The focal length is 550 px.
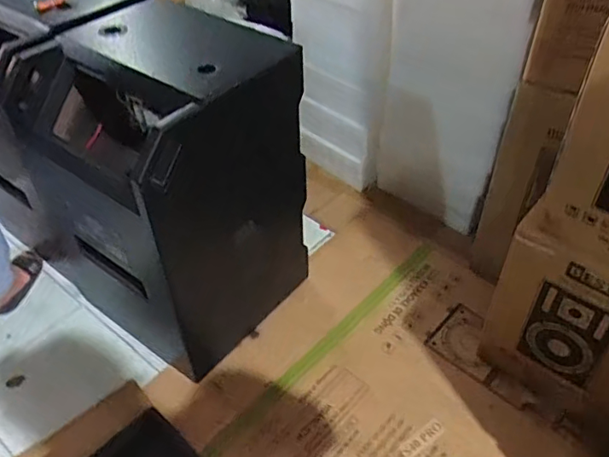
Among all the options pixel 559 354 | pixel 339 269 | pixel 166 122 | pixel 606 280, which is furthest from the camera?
pixel 339 269

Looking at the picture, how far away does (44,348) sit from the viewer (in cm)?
168.6

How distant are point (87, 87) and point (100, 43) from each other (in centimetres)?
15.1

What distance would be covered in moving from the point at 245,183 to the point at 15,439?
0.936m

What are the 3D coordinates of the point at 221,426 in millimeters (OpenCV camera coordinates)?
(-226, 540, 1527)

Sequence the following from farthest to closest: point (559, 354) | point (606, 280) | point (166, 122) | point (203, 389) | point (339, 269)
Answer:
1. point (339, 269)
2. point (203, 389)
3. point (559, 354)
4. point (606, 280)
5. point (166, 122)

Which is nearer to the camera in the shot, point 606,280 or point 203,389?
point 606,280

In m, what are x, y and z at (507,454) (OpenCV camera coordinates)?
(0.547, 0.608, 1.473)

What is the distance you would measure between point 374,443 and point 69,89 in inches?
47.04

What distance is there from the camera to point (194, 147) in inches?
47.20

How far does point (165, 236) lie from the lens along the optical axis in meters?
1.257

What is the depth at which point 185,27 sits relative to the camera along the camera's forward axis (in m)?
1.329

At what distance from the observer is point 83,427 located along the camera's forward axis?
1431mm

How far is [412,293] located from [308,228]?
1.476ft

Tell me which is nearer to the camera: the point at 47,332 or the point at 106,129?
the point at 106,129

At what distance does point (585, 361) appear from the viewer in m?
1.367

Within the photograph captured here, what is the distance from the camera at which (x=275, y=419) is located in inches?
59.48

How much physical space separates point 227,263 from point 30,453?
0.665 m

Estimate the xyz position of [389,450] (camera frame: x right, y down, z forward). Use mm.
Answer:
(227, 593, 1478)

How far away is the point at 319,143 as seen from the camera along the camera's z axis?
2.184m

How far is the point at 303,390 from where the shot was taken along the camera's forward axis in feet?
5.168

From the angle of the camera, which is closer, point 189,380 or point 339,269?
point 189,380

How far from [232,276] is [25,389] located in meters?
0.701
